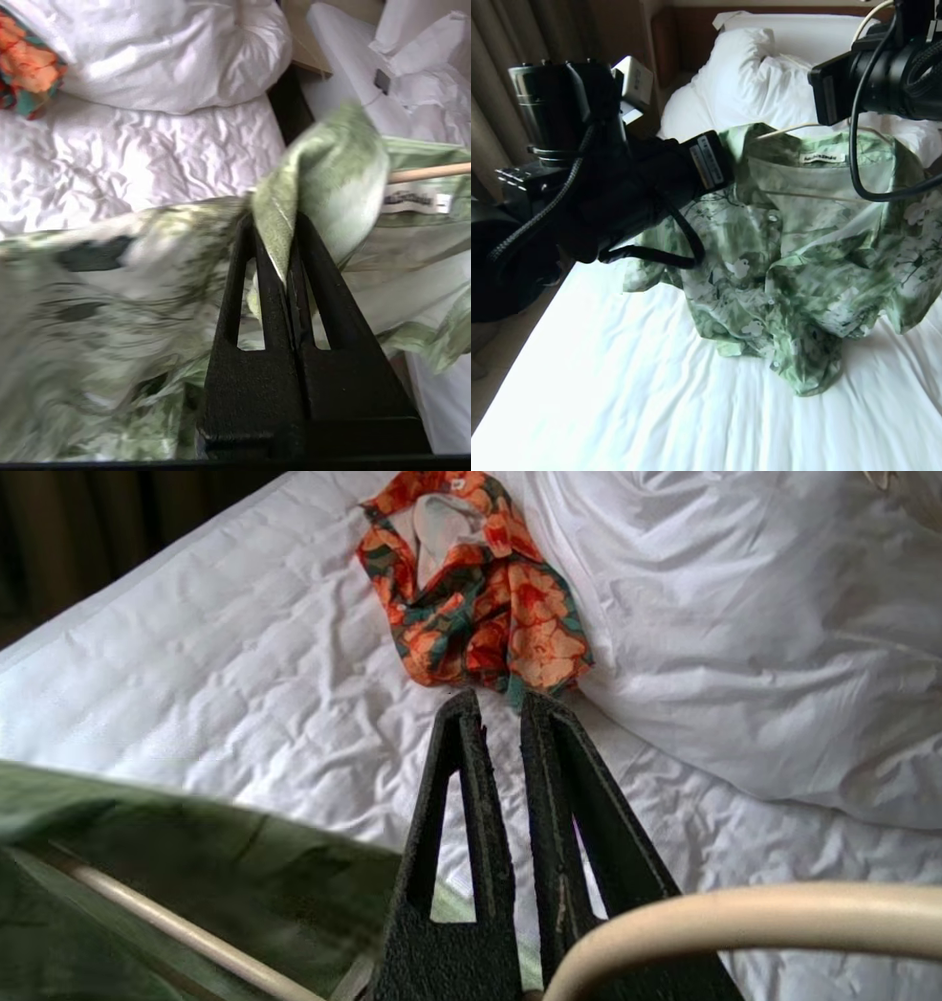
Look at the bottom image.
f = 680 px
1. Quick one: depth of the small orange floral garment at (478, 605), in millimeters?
839 millimeters or so.
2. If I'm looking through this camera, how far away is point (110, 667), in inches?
30.8 inches from the camera.
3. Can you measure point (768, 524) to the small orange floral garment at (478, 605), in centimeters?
34.3 centimeters or so.
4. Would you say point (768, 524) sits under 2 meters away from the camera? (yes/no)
yes
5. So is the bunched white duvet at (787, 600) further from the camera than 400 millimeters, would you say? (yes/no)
yes
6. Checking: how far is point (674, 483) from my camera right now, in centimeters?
The camera is 79.2 centimeters from point (674, 483).
